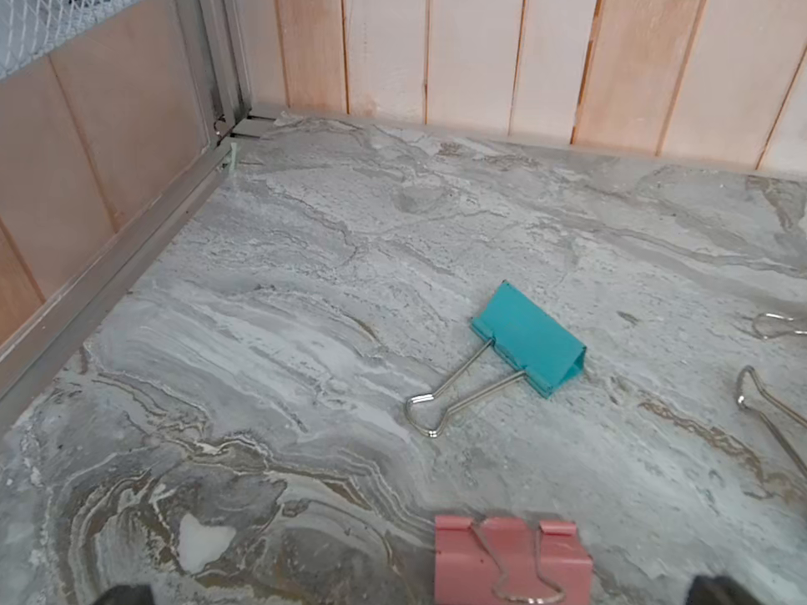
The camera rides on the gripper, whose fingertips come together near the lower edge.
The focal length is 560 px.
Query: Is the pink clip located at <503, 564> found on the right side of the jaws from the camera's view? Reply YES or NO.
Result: YES.
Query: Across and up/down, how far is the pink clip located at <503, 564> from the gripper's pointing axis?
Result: Right 2.7 cm, down 7.2 cm.
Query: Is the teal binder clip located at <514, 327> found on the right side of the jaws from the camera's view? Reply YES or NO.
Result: YES.
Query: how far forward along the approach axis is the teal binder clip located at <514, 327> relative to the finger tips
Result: Approx. 16.2 cm.
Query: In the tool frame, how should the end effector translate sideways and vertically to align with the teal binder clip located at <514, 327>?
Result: Right 4.4 cm, down 4.8 cm.
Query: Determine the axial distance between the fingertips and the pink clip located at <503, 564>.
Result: Approx. 6.3 cm.
